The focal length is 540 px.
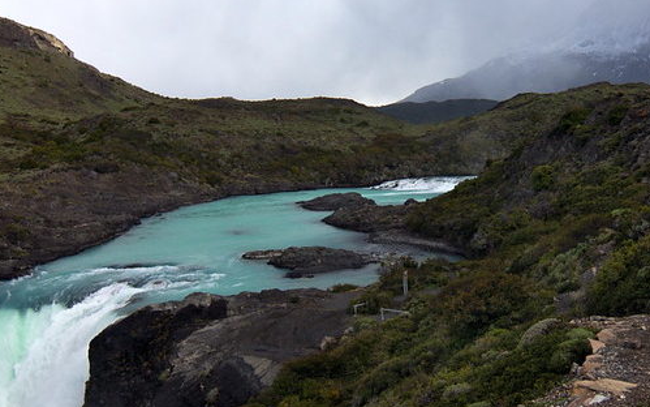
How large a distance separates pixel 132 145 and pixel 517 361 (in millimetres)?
63112

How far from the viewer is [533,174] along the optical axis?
34.7m

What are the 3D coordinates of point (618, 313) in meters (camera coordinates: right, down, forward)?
(6.35, 2.39, 11.42)

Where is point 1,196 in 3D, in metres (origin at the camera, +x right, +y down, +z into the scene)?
(-24.04, -0.49, 41.32)

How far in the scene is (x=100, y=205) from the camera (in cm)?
4887

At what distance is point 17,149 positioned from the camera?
60.6m

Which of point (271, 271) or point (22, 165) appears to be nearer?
point (271, 271)

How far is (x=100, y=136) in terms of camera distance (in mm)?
67250

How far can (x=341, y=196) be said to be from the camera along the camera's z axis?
5685 cm

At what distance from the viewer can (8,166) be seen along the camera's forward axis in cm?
5116

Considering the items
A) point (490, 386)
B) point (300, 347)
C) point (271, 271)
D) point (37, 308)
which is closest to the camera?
point (490, 386)

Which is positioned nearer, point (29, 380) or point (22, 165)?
point (29, 380)

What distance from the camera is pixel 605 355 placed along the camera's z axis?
8.70 meters

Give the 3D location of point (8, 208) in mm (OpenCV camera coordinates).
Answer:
(-22677, 369, 39743)

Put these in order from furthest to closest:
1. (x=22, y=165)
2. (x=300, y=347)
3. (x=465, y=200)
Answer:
(x=22, y=165)
(x=465, y=200)
(x=300, y=347)

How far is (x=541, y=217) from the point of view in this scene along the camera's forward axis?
29.8 metres

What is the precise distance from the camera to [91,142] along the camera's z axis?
64.4m

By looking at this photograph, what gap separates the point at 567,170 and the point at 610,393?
1112 inches

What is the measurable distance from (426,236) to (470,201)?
4.21 meters

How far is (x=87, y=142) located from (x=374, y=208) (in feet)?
120

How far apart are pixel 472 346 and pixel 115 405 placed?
12.8 m

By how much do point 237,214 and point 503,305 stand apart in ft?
135

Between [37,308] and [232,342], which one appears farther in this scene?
[37,308]
